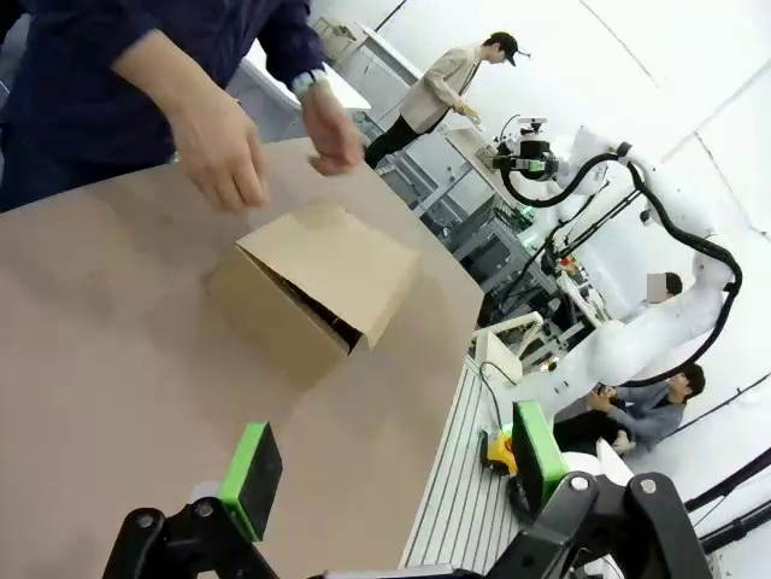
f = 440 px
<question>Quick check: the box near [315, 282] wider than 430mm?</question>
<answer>No</answer>
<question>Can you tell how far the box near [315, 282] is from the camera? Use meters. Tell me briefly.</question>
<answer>Seen from the camera, the box near [315, 282] lies at a depth of 0.503m.</answer>
